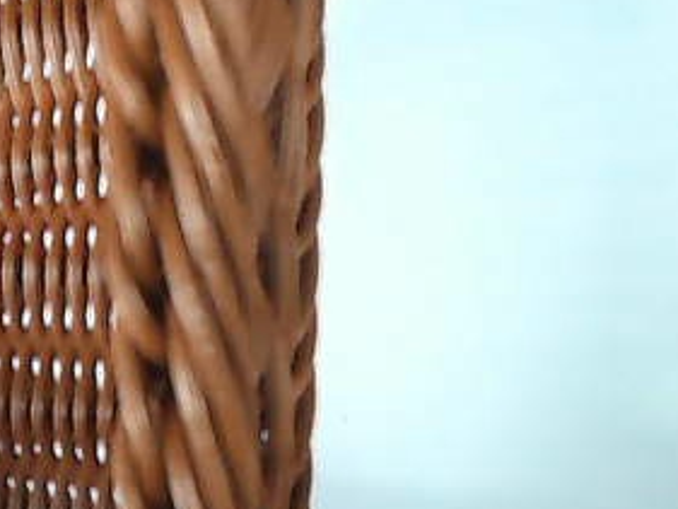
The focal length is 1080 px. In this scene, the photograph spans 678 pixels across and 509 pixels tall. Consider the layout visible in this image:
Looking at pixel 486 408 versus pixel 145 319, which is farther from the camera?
pixel 486 408

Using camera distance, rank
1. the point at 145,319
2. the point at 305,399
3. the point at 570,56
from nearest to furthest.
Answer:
the point at 145,319, the point at 305,399, the point at 570,56

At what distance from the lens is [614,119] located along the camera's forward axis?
31.7cm

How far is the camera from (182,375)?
103 mm

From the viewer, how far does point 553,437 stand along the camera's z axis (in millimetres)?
288

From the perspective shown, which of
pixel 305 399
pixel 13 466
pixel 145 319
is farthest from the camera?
pixel 13 466

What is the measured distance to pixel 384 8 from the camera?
0.373m

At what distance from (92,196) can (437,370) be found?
5.73 inches

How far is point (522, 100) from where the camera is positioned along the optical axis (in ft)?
1.093

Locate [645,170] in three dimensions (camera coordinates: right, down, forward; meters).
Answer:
(0.080, -0.022, 0.306)

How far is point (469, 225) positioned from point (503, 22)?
0.220ft

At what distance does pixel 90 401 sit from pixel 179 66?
0.096 m

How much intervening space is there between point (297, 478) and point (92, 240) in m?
0.074

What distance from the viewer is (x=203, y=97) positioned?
4.15 inches

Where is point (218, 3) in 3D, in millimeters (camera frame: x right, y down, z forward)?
(-12, -24, 106)

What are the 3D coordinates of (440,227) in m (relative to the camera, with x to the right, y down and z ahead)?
(0.029, -0.008, 0.329)

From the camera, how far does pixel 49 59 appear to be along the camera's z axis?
0.200m

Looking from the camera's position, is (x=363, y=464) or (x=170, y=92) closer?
(x=170, y=92)

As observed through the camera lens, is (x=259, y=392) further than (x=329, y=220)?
No

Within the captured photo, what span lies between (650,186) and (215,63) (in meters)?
0.219

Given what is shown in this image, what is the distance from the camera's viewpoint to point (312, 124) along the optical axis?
0.480 ft

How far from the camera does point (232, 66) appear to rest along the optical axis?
106 millimetres

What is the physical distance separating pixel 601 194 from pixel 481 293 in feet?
0.135
